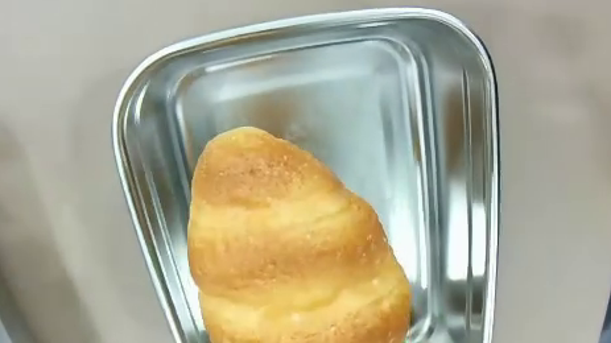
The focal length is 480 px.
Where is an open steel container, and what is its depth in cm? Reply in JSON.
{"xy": [446, 218], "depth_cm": 20.7}
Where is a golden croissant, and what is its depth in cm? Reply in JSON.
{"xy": [294, 302], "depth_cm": 9.9}
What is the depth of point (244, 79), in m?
0.192
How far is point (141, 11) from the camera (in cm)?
17.7
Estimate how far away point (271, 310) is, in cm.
9.9
